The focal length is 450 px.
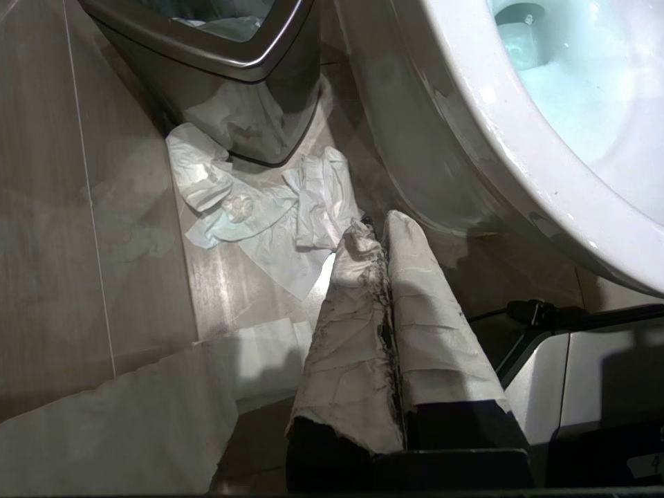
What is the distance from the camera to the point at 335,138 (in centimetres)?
74.4

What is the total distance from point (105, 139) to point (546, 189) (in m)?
0.45

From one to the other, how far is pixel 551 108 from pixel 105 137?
19.62 inches

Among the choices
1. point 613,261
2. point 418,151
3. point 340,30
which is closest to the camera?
point 613,261

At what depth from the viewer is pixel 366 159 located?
743 millimetres

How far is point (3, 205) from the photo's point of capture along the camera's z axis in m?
0.31

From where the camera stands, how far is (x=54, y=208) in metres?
0.37

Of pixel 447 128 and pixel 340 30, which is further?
pixel 340 30

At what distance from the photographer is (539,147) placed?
0.31 m

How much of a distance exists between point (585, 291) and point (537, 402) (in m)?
0.35

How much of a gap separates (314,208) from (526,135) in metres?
0.41

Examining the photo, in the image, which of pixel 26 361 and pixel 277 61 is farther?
pixel 277 61

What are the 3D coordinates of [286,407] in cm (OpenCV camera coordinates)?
(-7.6, 25.8, 72.3)

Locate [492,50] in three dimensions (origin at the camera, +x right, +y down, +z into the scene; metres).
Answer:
(0.117, -0.145, 0.327)

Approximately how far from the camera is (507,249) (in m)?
0.73

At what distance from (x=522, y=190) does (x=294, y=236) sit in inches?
17.22

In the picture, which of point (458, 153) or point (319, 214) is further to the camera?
point (319, 214)

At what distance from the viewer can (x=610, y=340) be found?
17.75 inches

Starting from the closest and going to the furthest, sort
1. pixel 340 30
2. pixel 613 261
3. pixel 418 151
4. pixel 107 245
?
1. pixel 613 261
2. pixel 107 245
3. pixel 418 151
4. pixel 340 30

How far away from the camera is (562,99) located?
49.8cm

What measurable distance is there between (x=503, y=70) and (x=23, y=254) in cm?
37.2

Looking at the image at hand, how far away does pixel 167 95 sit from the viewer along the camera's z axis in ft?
1.91

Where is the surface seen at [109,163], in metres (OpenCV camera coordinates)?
(-0.245, -0.094, 0.495)
